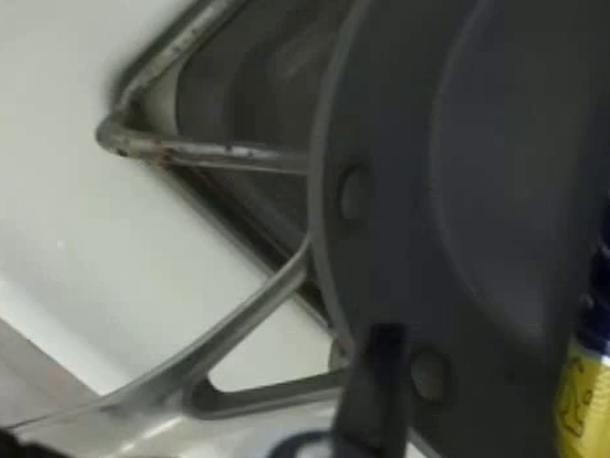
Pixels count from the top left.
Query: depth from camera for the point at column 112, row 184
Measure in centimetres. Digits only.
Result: 31.8
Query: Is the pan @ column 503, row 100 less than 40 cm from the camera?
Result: Yes.
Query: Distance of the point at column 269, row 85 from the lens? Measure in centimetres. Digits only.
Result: 30.0
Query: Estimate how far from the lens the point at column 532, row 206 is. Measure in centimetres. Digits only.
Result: 26.8
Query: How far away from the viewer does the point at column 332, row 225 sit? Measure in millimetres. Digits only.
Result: 234
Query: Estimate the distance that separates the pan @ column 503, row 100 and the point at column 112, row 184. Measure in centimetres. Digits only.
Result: 13.0
